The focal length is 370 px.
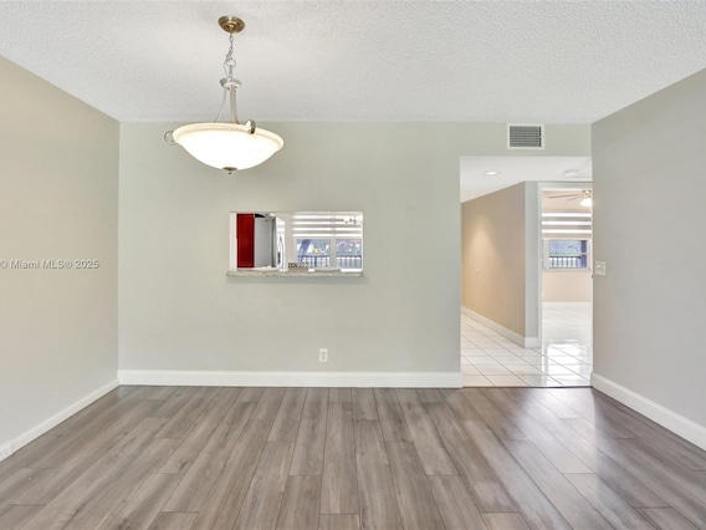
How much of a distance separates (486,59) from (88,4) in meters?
2.24

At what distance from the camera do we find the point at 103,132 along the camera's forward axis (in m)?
3.12

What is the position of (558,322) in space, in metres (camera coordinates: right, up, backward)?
(3.82, -1.08, -7.00)

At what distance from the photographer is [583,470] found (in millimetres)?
2203

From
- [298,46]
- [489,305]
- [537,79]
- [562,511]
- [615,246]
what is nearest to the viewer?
[562,511]

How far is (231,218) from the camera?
340 cm

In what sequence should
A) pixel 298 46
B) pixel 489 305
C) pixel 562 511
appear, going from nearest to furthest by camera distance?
pixel 562 511 → pixel 298 46 → pixel 489 305

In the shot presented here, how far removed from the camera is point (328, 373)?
136 inches

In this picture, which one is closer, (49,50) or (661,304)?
(49,50)

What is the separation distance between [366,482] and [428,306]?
1783 millimetres

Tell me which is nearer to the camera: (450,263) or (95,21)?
(95,21)

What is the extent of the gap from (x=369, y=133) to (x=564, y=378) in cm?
315

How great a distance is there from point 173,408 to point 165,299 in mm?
1020

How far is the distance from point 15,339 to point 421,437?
2783 mm

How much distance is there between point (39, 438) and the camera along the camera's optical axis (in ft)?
7.94

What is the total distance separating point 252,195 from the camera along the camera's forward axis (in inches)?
134

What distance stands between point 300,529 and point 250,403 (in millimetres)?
1519

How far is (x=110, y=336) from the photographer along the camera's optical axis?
10.7ft

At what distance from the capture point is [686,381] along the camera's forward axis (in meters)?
2.64

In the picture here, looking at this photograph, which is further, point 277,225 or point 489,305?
point 489,305

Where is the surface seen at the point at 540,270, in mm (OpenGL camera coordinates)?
(2487, -75, -5004)

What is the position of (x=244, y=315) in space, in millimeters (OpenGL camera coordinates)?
(-1040, -478, -3426)

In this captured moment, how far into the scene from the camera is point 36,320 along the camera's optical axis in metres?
2.45
